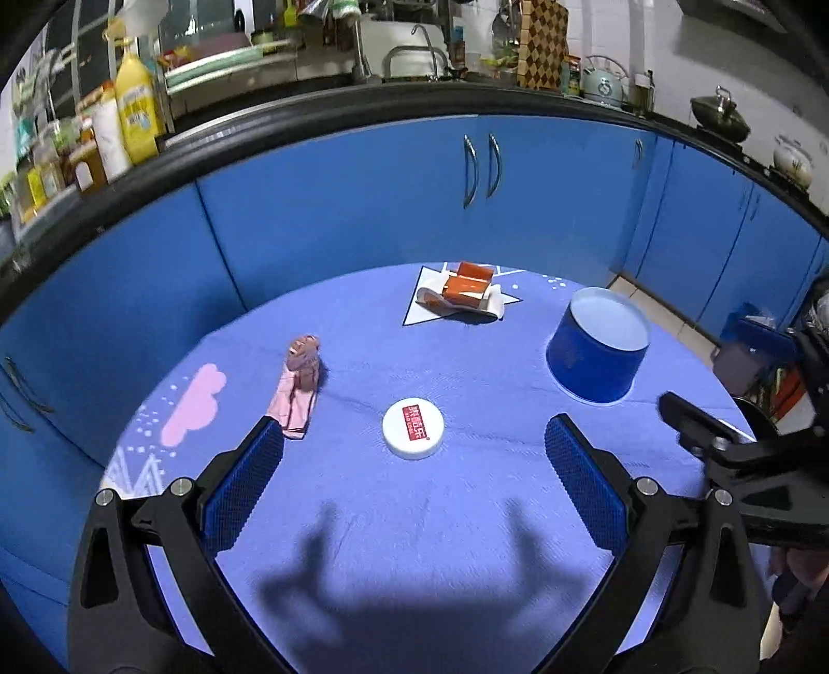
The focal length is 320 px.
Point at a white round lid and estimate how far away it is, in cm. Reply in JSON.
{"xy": [413, 428], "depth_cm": 19.0}
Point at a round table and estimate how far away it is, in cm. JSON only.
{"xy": [467, 519], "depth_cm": 15.8}
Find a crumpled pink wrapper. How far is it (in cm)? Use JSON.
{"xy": [301, 384], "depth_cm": 22.4}
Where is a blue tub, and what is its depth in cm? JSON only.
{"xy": [596, 353], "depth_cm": 18.7}
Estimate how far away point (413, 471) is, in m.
0.182
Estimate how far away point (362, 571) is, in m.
0.137
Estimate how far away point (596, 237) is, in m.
0.849
